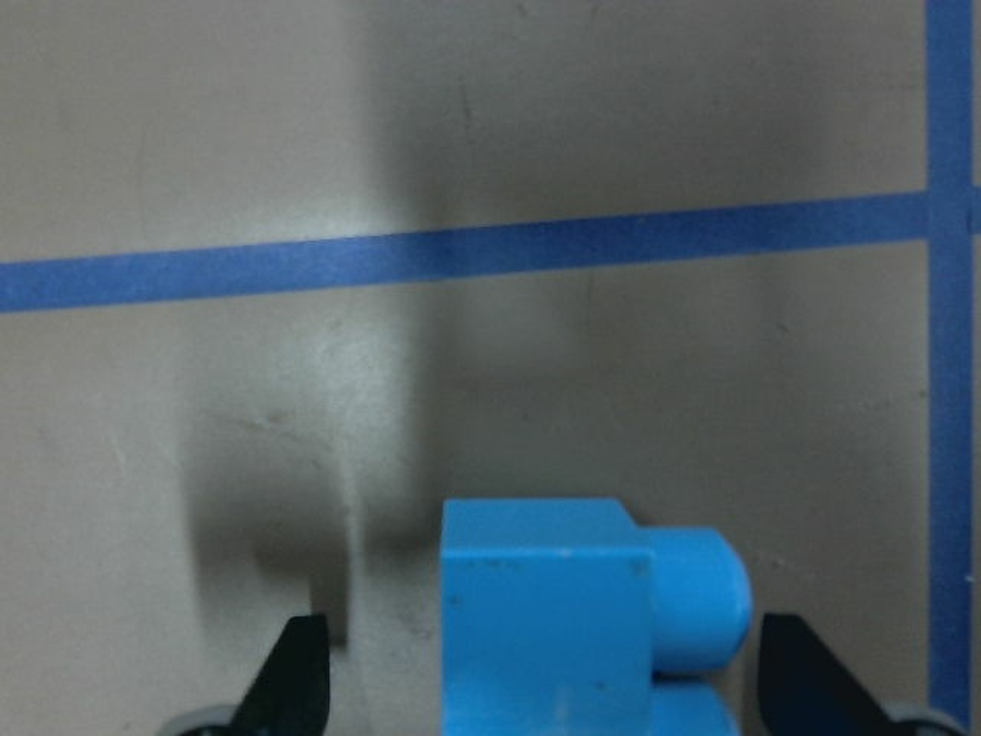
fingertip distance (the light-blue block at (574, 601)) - 41mm
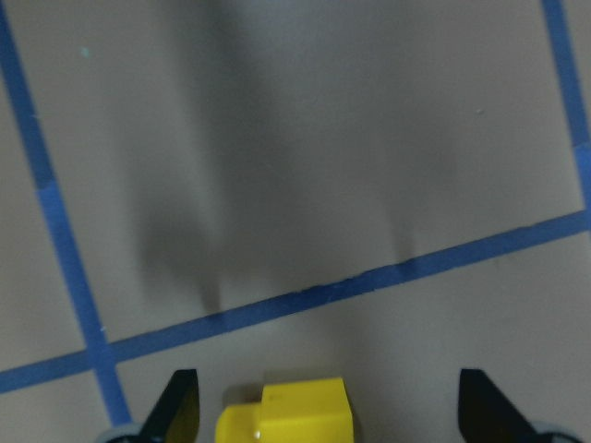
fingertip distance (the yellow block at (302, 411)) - 25mm
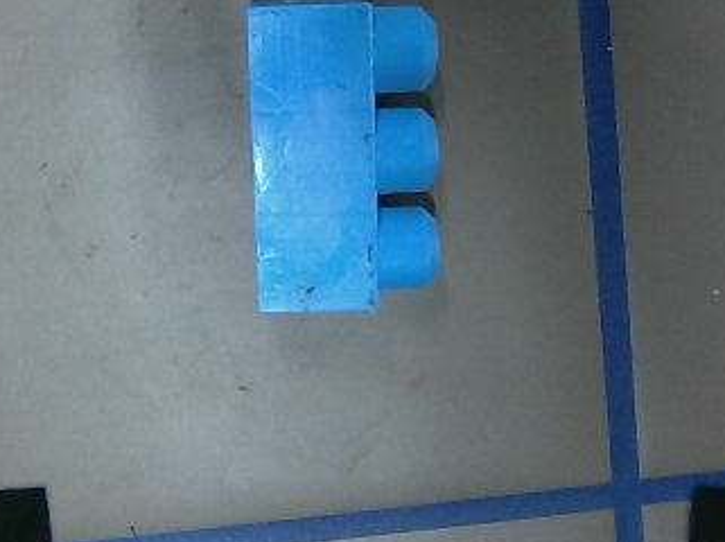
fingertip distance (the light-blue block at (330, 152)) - 162mm
